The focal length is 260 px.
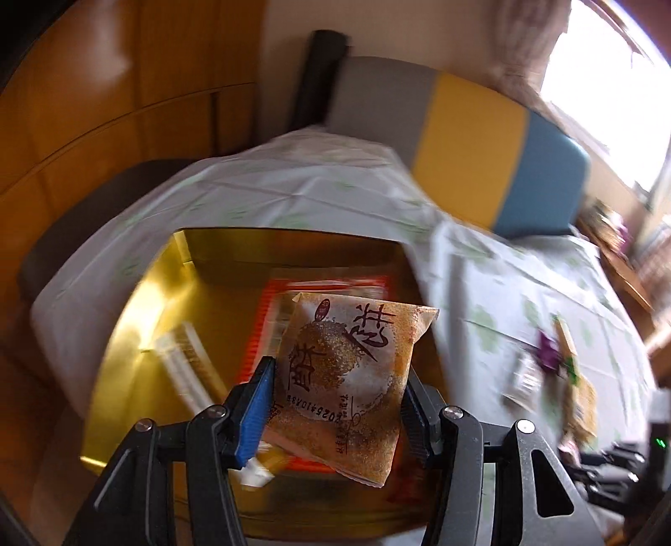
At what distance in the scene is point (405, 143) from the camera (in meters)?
0.808

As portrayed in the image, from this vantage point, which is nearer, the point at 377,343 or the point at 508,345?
the point at 377,343

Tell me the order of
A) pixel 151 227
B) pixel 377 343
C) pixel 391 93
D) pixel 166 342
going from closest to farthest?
1. pixel 377 343
2. pixel 166 342
3. pixel 151 227
4. pixel 391 93

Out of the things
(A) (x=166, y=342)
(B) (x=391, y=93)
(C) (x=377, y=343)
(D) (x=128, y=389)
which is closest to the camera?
(C) (x=377, y=343)

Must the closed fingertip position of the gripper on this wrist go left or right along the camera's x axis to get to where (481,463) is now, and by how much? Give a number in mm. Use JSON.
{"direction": "right", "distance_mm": 39}

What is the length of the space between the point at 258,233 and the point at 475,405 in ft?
0.965

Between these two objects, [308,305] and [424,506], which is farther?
[424,506]

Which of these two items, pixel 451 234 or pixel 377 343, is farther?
pixel 451 234

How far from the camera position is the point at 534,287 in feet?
1.191

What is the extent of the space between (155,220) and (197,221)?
3.56 inches

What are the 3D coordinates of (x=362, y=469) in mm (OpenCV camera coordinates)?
(12, 71, 86)

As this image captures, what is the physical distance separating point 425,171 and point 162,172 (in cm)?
86.5

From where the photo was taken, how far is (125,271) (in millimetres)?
272

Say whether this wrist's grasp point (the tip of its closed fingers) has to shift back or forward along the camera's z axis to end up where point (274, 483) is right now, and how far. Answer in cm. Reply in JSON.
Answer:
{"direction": "forward", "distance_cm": 2.1}

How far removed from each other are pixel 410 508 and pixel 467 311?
23.7cm

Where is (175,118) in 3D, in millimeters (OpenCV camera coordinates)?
(-585, -644, 654)

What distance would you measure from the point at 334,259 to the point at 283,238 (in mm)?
63

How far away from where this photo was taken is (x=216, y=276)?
11.23 inches

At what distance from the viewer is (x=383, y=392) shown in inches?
3.65

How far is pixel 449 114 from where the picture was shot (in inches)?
27.30

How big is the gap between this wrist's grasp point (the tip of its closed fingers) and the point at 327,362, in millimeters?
30

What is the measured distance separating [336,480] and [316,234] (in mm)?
239

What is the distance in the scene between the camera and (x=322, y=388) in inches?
3.89

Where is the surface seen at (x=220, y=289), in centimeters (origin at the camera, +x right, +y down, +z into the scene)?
(-12.8, -0.4, 27.4)

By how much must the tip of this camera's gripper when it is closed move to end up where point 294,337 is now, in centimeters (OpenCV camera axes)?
(-1.7, -1.5, -1.8)

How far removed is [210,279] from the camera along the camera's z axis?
0.280 metres

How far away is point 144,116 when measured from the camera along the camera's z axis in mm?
523
